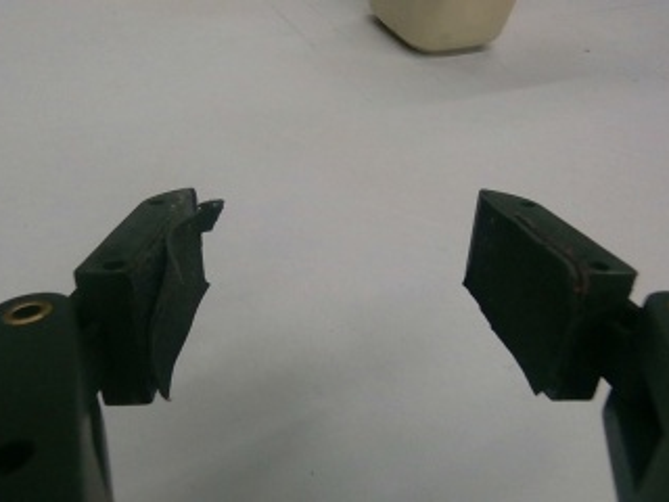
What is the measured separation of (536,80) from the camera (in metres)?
0.316

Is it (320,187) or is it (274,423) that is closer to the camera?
(274,423)

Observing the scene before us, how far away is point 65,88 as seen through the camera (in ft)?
0.748

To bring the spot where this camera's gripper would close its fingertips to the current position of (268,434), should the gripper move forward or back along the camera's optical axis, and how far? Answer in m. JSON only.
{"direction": "forward", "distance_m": 0.024}

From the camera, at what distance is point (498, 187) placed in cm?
22.9

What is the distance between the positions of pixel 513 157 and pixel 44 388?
0.800 ft

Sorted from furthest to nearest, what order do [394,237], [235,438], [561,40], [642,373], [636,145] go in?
[561,40], [636,145], [394,237], [235,438], [642,373]

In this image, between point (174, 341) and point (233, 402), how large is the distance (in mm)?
54

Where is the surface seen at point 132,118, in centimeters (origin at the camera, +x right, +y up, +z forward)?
(-10.0, 6.6, 22.0)

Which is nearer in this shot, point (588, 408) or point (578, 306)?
point (578, 306)

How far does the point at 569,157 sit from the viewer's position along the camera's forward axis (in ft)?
0.845

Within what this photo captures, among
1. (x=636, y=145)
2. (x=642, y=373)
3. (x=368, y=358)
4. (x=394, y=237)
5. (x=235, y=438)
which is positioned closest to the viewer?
(x=642, y=373)

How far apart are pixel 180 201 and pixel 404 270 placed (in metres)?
0.106

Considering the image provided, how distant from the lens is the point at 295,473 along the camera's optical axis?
12.6 cm

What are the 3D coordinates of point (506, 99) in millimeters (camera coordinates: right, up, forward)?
(109, 96, 292)

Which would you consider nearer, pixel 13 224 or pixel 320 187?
pixel 13 224

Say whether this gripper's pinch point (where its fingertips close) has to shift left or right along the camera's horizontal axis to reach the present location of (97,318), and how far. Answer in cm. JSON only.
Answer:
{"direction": "left", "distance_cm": 4.0}

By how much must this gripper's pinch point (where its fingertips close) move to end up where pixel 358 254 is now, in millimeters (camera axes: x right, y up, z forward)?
(10, -6, 77)

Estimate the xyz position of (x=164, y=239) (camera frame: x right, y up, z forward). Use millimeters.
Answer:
(-32, 2, 85)

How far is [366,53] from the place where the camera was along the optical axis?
0.995 feet

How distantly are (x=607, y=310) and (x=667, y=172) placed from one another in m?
0.240

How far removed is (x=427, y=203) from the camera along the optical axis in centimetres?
21.2

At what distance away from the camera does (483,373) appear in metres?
0.158

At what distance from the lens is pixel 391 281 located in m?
0.178

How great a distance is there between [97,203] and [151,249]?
12.0cm

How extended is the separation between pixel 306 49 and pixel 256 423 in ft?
0.801

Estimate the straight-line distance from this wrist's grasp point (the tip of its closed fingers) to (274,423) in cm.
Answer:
6.4
